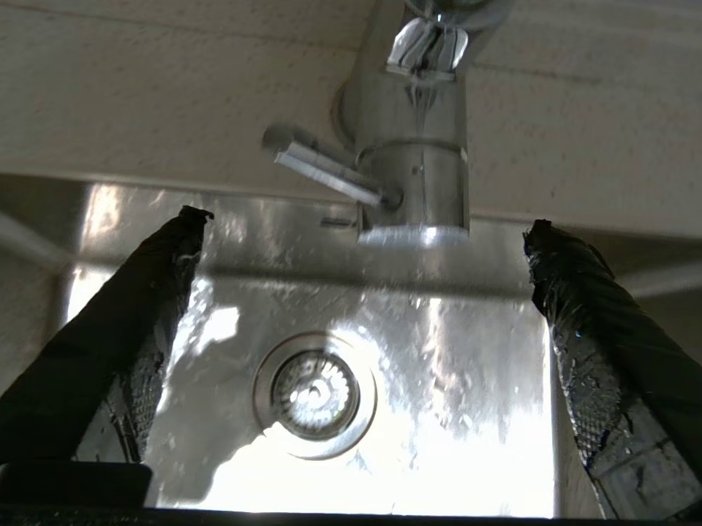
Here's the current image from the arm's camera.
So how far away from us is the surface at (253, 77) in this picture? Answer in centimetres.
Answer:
about 25.8cm
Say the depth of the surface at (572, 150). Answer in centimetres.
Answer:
about 28.9cm
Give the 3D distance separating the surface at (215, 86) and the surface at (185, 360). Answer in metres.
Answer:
about 0.256m
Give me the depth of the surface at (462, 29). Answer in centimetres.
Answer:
about 16.4cm
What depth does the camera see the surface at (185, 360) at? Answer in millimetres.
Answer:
about 417mm
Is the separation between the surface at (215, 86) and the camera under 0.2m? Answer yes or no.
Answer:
no
